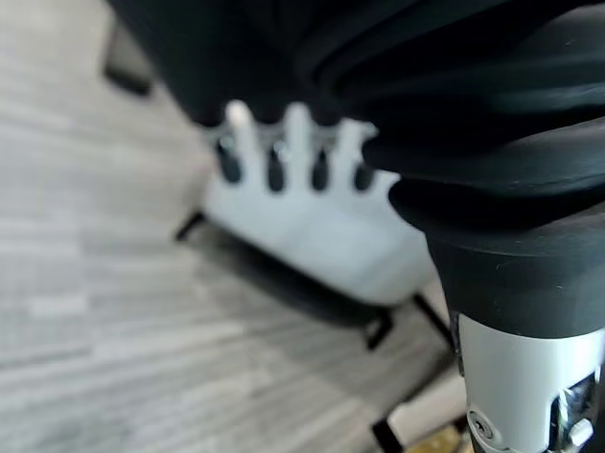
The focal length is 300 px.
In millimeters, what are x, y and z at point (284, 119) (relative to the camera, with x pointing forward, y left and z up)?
(121, 7, 42)

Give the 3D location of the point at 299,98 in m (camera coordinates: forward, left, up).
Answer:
(0.109, 0.001, 0.045)

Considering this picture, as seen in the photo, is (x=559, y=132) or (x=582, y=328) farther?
(x=582, y=328)

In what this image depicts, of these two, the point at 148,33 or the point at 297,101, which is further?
the point at 297,101

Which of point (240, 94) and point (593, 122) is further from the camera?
point (240, 94)

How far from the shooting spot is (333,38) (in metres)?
0.066

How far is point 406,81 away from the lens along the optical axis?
6.5cm

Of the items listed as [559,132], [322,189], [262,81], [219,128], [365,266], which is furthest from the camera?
[365,266]

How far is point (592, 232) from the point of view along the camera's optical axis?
6.2cm

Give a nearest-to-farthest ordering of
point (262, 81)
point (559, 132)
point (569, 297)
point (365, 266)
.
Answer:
1. point (559, 132)
2. point (569, 297)
3. point (262, 81)
4. point (365, 266)

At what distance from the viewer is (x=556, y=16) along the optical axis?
0.048m

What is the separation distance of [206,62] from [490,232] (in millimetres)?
90

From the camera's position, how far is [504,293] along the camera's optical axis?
0.272 ft

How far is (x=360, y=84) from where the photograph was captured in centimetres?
7.4

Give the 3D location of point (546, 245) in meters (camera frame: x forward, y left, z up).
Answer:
(0.065, -0.054, -0.004)

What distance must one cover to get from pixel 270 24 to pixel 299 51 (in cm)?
1.1

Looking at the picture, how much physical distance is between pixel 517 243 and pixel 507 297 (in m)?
0.025

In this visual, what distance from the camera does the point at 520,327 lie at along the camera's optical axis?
3.34 inches

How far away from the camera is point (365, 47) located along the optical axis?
65mm

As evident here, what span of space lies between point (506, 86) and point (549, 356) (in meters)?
0.079

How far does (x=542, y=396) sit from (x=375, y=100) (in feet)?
0.340

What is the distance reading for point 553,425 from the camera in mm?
94
